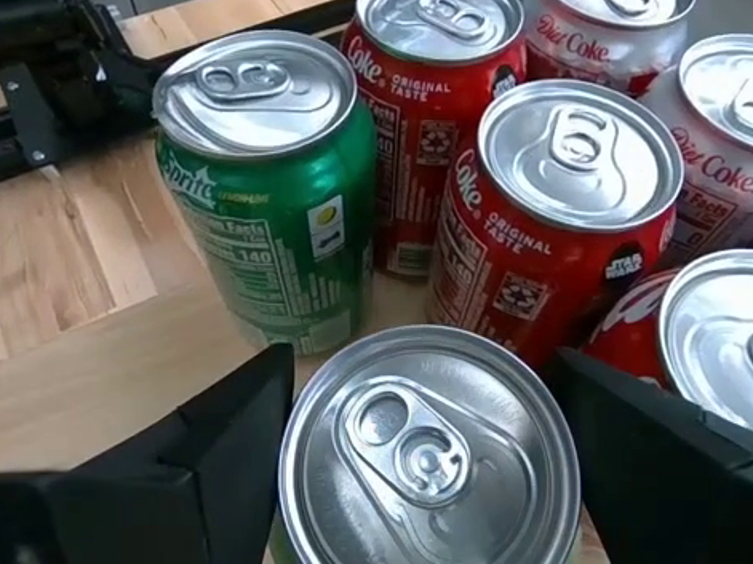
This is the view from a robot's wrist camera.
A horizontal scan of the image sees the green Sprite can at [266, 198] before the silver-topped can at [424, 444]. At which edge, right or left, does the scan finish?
right
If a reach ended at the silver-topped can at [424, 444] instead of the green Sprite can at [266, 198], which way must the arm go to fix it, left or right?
left
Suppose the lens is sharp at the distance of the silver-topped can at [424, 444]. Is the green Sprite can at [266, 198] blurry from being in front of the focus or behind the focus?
behind the focus
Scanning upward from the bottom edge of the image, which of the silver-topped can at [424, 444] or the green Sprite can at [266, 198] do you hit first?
the silver-topped can
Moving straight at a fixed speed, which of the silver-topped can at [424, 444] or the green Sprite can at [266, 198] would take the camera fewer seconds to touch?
the silver-topped can
